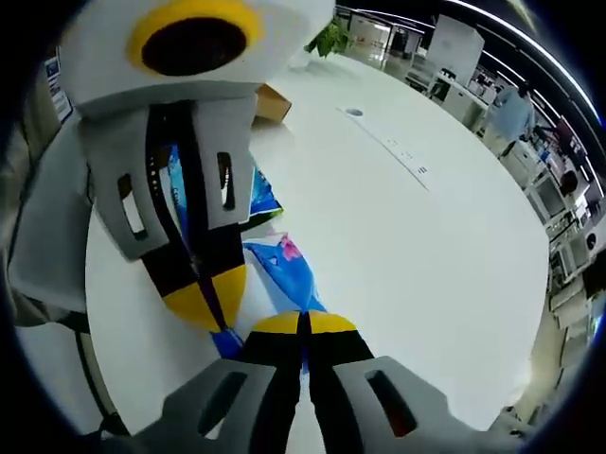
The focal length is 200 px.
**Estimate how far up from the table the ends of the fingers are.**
about 0.063m

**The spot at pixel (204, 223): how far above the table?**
about 0.128m

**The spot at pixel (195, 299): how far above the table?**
about 0.106m

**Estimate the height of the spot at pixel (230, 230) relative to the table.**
about 0.120m

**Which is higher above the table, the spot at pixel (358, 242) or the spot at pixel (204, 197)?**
the spot at pixel (204, 197)

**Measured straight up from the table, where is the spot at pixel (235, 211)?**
about 0.125m

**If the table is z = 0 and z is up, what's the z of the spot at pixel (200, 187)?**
about 0.139m

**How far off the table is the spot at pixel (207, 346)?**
about 0.000m

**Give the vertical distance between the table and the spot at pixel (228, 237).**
about 0.118m

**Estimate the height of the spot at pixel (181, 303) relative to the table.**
about 0.108m

